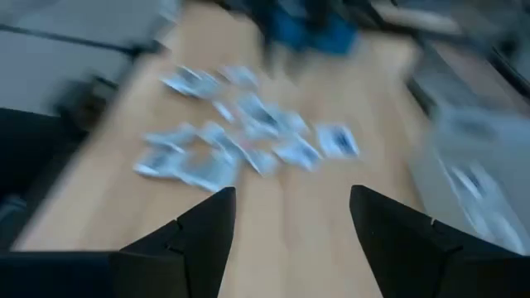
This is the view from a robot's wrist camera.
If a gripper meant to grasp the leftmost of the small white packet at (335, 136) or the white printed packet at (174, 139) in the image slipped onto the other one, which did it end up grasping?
the small white packet
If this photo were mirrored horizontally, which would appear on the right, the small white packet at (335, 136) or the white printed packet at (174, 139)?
the white printed packet
